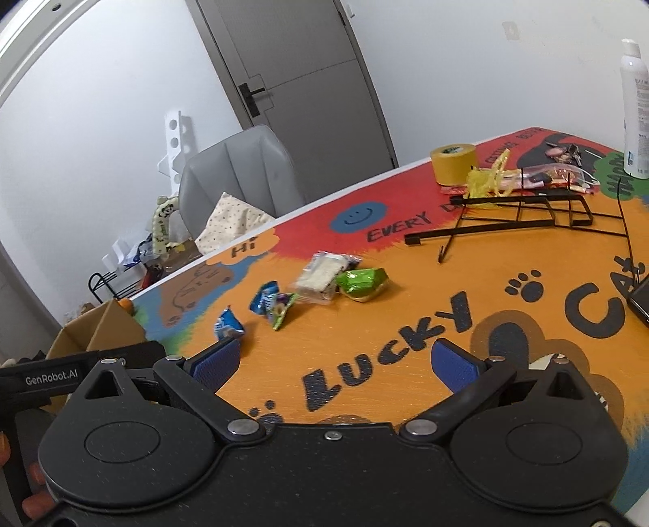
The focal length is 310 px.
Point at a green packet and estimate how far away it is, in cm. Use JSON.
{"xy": [361, 283], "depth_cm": 30.9}
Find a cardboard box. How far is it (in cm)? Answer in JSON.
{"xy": [104, 330], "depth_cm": 30.1}
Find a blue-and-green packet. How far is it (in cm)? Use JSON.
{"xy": [273, 303], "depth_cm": 34.1}
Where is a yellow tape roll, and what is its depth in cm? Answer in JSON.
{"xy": [452, 162], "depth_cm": 43.6}
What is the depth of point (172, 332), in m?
0.42
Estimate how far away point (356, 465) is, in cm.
4.7
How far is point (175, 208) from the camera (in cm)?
153.2
